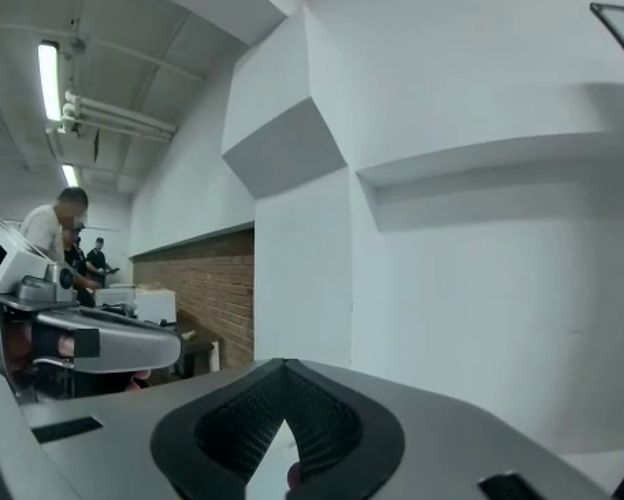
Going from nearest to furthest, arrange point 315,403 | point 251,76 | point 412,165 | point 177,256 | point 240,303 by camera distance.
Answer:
1. point 315,403
2. point 412,165
3. point 251,76
4. point 240,303
5. point 177,256

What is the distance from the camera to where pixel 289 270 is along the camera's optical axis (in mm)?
643

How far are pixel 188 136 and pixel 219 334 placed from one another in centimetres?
177.7

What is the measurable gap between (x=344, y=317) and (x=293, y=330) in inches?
7.43

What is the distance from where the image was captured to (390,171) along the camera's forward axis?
54.9 centimetres

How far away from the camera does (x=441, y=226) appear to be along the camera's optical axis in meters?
0.554

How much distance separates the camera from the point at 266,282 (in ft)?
2.324

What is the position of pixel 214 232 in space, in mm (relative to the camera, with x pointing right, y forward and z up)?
(-573, 1135, 108)

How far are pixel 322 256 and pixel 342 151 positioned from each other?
0.950 ft

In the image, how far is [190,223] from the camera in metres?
1.324

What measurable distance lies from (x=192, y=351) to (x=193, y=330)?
0.688 feet

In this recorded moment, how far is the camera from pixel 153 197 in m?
2.247

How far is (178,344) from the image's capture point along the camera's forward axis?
0.129 meters

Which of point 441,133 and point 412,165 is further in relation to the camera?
point 412,165

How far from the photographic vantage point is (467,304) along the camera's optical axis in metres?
0.495

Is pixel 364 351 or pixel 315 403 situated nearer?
pixel 315 403

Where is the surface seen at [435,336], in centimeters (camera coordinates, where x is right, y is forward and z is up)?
(36.5, 53.6, -24.7)

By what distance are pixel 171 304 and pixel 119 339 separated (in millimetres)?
1643

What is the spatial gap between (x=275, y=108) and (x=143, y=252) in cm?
319.6

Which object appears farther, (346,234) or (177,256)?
(177,256)

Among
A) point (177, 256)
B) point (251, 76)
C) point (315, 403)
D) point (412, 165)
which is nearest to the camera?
point (315, 403)

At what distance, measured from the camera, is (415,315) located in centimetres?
57.8

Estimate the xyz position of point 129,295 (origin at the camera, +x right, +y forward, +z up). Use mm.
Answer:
(-1498, 1314, -366)
